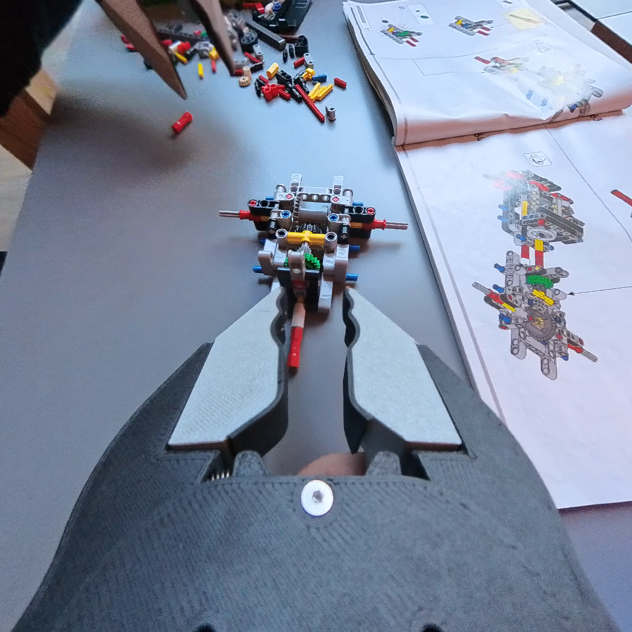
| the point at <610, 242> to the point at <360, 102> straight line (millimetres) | 235 |
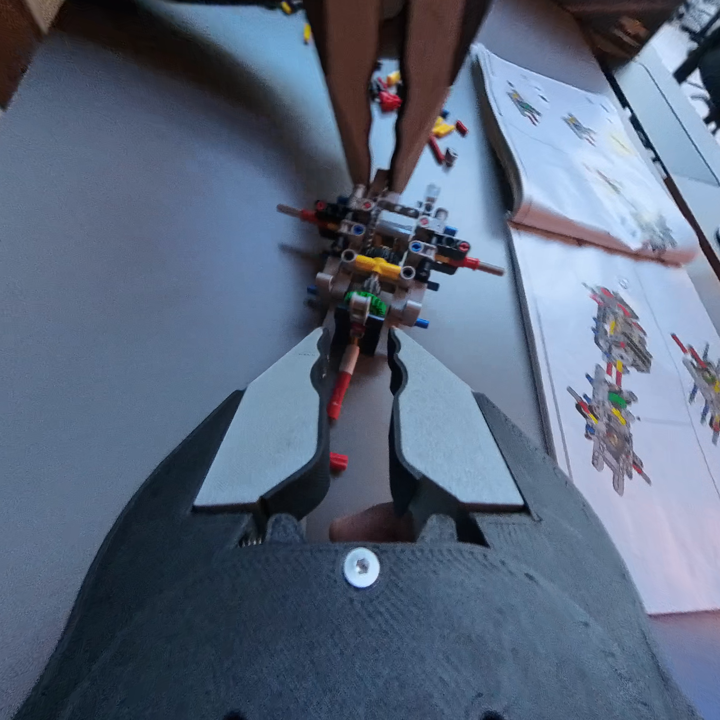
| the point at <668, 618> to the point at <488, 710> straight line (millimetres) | 218 |
